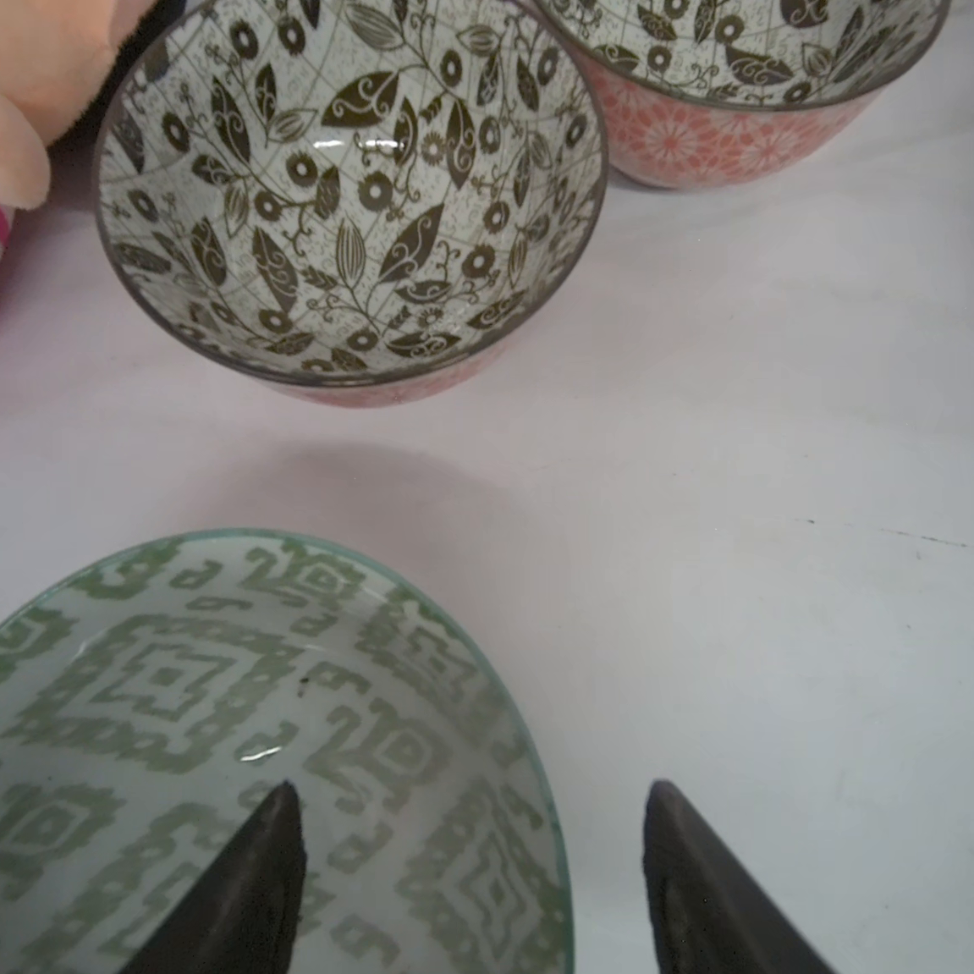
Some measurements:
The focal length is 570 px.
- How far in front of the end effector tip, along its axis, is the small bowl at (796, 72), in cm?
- 16.7 centimetres
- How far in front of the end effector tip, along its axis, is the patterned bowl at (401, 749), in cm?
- 4.0 centimetres
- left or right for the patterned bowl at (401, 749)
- left
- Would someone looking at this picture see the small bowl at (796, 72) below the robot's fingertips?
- no
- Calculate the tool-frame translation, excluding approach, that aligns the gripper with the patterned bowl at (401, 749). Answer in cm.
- left: 1.7 centimetres; down: 3.0 centimetres
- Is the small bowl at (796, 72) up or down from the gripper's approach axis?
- up
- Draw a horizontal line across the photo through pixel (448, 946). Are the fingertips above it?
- yes
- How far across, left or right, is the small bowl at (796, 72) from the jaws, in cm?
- right: 11.1 centimetres
